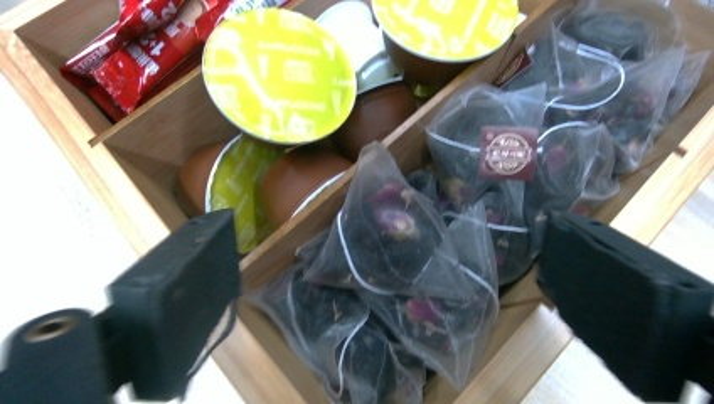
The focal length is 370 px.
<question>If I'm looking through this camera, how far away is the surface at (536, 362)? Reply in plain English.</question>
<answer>In this image, the depth of the surface at (536, 362) is roughly 99 millimeters.</answer>
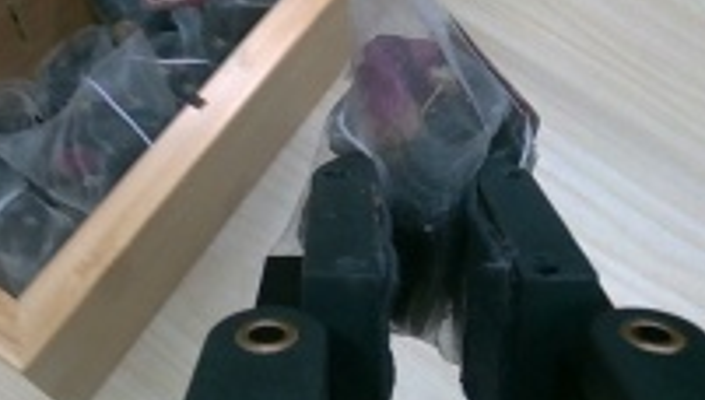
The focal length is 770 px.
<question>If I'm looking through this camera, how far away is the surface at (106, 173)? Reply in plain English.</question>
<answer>In this image, the depth of the surface at (106, 173) is roughly 207 millimeters.</answer>
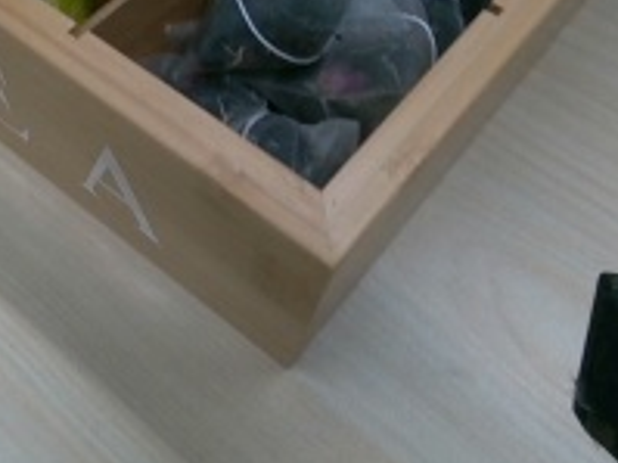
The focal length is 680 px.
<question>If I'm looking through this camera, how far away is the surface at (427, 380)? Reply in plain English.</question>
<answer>In this image, the depth of the surface at (427, 380) is roughly 204 millimeters.</answer>
